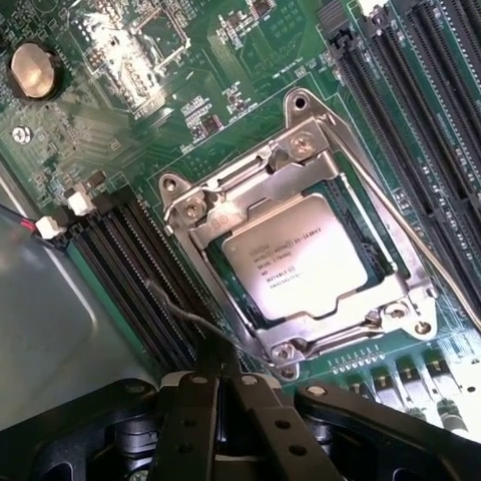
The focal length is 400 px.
Physically, between the coin battery and the cpu, the wider object is the cpu.
Since the cpu won't move, the coin battery must go to the right in the image to meet it.
The answer for where the coin battery is vertically in the image relative to the cpu is up.
Vertical direction of the cpu from the green motherboard seen at (165, 120) in the frame: down
In this photo, the way the green motherboard seen at (165, 120) must go, left or right, to reach the cpu is right.
